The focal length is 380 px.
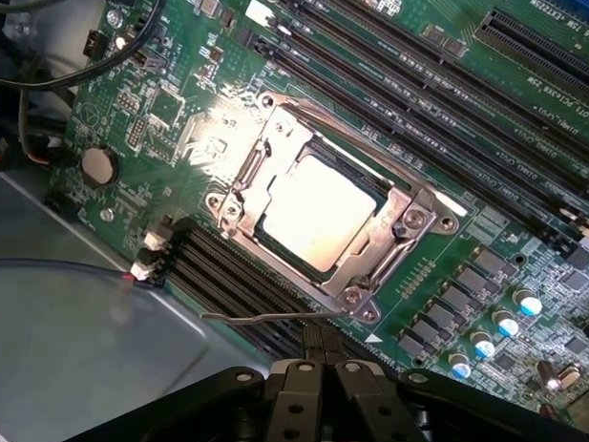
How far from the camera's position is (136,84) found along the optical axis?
188mm

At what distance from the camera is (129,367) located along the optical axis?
167 mm

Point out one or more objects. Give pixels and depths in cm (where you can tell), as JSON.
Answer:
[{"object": "cpu", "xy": [316, 213], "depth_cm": 16.8}, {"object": "thin wire lever", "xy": [264, 318]}]

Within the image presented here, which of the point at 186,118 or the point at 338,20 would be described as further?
the point at 186,118

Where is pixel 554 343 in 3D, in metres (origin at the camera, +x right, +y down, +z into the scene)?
(0.111, 0.052, 0.160)

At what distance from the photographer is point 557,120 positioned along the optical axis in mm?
140

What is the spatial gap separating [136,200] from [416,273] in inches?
5.97

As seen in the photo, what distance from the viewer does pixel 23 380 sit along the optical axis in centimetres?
13.9

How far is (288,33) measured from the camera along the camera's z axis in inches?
6.16

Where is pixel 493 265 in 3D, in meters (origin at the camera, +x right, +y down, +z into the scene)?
(0.081, 0.018, 0.152)

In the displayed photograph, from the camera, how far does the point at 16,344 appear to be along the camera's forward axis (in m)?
0.15

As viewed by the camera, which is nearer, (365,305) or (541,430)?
(541,430)

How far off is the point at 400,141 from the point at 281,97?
0.183ft

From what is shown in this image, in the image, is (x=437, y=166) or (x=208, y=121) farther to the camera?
(x=208, y=121)

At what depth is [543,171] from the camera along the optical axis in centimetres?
14.3

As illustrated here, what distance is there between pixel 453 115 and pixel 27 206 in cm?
22.7

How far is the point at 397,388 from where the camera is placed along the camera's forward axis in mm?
99

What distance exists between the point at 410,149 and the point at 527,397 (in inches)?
4.94
